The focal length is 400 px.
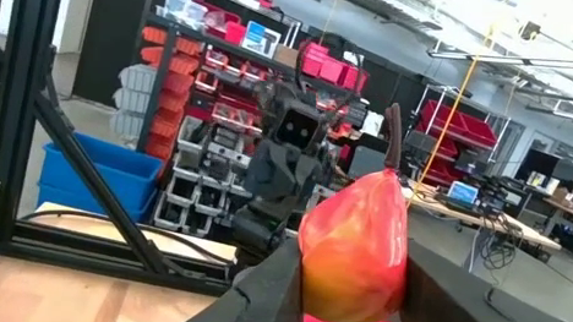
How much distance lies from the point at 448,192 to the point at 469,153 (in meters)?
3.04

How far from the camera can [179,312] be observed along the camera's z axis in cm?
56.6

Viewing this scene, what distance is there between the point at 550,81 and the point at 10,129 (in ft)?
20.54

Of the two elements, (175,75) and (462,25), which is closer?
(175,75)

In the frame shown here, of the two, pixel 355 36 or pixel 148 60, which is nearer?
pixel 148 60

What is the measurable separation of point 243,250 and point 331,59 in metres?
1.80

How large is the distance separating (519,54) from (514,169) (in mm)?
1563

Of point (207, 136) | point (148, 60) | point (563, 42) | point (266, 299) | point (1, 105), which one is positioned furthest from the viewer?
point (563, 42)

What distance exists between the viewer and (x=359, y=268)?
0.282 ft

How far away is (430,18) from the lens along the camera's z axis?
512.9 cm

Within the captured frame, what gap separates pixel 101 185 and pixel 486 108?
5909mm

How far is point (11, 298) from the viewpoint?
49.2cm

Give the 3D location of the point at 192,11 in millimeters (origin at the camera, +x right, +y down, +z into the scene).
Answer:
(-603, -965, 2679)

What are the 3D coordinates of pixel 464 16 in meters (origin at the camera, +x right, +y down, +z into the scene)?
(2.228, -1.799, 4.941)

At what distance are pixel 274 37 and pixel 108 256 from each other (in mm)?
1918

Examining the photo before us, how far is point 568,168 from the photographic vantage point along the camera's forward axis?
5105 millimetres

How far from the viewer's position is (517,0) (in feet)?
14.57

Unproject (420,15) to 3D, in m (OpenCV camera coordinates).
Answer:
(1.723, -1.860, 5.110)

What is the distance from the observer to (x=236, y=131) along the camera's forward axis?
2.29 m

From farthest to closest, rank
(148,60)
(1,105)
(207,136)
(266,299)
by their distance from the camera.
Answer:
(148,60) > (207,136) > (1,105) > (266,299)

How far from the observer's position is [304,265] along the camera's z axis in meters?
0.09

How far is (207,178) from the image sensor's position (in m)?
2.25

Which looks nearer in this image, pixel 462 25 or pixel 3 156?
pixel 3 156
